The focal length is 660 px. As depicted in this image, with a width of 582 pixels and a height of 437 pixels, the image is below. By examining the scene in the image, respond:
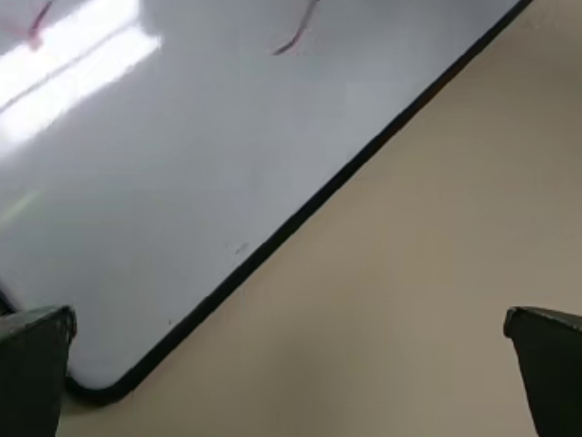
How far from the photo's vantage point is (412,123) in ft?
0.89

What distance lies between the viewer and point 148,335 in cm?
18.1

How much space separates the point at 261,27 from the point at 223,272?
0.08 m

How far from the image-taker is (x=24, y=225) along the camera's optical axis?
0.17 meters

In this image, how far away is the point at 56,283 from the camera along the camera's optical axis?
16.9cm

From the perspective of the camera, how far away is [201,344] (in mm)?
195

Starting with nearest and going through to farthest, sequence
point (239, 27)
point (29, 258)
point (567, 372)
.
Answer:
point (567, 372) < point (29, 258) < point (239, 27)

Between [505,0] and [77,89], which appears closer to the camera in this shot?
[77,89]

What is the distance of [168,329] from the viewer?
18.5 centimetres

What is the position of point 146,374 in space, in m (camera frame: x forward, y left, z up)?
(0.179, 0.040, -0.044)

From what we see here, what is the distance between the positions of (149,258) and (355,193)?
88mm

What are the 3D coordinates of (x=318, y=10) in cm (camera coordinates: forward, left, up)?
(23.7, -0.9, 7.2)

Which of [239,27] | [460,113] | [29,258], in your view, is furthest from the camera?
[460,113]

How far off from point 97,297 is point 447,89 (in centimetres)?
18.0

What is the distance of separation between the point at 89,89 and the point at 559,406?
14.4 cm

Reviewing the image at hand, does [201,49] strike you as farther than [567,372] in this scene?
Yes

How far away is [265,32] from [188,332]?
102mm

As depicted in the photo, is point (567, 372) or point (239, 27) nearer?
point (567, 372)

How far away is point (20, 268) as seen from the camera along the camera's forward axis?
0.16 meters

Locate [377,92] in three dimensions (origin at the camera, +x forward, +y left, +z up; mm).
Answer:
(247, -31, 45)

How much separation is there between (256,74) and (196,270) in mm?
68

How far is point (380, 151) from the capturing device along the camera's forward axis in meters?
0.26

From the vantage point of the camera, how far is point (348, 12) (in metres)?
0.24
